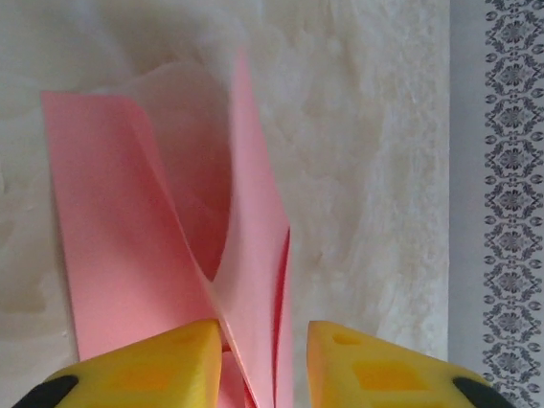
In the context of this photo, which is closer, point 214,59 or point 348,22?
point 214,59

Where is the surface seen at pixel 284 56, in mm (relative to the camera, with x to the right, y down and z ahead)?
(6, -74, 187)

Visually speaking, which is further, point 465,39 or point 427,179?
point 465,39

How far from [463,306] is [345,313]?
42.7 cm

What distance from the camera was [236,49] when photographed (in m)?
0.16

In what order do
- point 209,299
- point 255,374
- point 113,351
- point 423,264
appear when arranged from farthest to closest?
point 423,264, point 255,374, point 209,299, point 113,351

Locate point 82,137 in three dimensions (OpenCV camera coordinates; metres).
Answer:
(-0.053, -0.019, 0.104)

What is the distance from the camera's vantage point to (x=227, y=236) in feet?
0.51

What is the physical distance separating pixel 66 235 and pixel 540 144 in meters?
0.61

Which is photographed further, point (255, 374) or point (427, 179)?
point (427, 179)

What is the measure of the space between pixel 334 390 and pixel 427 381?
0.02 m

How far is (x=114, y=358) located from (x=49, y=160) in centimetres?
5.7

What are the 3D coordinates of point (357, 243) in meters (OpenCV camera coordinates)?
(0.060, 0.028, 0.266)

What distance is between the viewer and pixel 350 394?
0.06 metres

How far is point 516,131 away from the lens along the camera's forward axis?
21.33 inches

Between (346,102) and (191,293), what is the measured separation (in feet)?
0.55

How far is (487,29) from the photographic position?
0.56 meters

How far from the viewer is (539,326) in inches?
21.13

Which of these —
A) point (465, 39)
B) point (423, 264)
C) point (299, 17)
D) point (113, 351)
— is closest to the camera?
point (113, 351)

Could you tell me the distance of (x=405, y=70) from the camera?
0.35 metres

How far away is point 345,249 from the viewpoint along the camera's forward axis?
0.817ft

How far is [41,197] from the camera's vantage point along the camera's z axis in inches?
3.77

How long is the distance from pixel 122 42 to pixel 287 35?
9.9cm
